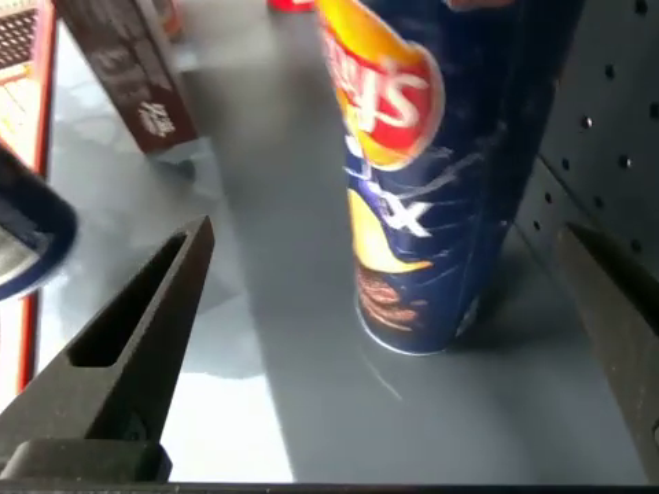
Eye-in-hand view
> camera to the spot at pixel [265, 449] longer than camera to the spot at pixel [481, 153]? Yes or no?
yes
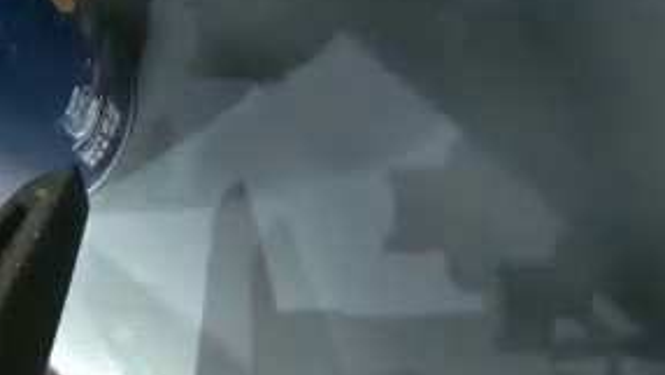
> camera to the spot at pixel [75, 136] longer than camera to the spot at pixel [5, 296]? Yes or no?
yes
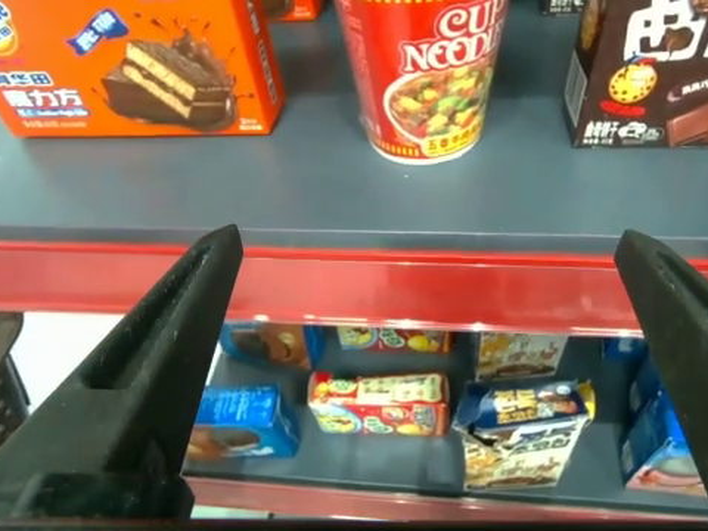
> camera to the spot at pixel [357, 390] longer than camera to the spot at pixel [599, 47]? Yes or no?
yes
